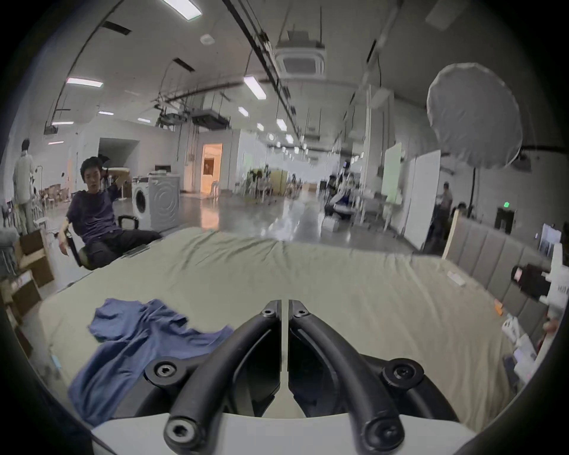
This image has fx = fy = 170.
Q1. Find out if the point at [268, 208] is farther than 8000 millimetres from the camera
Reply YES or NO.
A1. NO.

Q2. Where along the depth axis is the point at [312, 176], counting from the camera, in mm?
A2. 7218

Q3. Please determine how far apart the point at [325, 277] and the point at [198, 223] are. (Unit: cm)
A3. 289.5

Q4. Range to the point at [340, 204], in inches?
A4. 163.3

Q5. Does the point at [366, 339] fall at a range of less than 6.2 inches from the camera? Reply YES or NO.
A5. NO.

